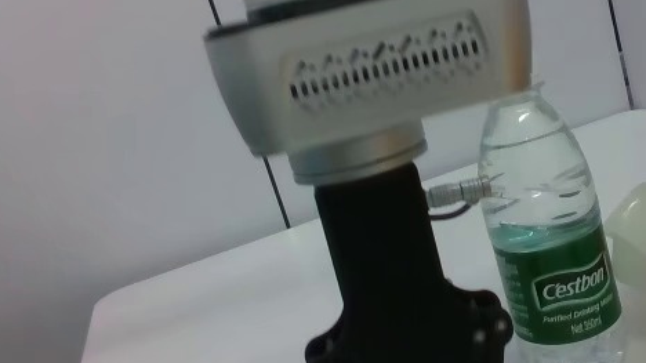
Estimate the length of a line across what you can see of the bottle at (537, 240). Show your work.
Real span ≈ 5.6 cm
Edge pixels: (494, 252), (600, 225)
Span in pixels = √((600 - 494)² + (252 - 225)²) = 109 px
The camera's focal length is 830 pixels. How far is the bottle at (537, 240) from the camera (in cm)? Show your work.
Distance = focal length · real span / span in pixels = 830 · 5.6 / 109 = 42.6 cm
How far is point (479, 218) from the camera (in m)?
0.740
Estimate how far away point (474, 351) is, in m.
0.347
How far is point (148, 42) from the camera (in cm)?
79.9
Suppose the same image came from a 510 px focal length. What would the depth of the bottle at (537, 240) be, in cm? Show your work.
Distance = focal length · real span / span in pixels = 510 · 5.6 / 109 = 26.2 cm
